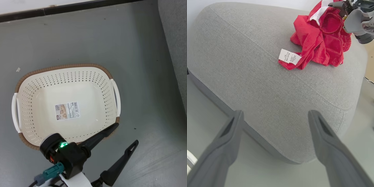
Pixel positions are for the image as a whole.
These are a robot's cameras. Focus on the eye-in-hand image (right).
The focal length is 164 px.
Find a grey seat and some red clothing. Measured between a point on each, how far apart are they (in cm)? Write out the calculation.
Grey seat: pixel (266, 76), depth ≈ 41.1 cm
Red clothing: pixel (322, 39), depth ≈ 38.3 cm
Offset in the image plane ≈ 15.8 cm
Depth offset = 41.1 − 38.3 = 2.8 cm
Distance = √(offset in the image plane² + depth offset²) = √(15.8² + 2.8²) = 16.0 cm
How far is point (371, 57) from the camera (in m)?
1.618
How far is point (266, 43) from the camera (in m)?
0.420
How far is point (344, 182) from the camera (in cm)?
6.2
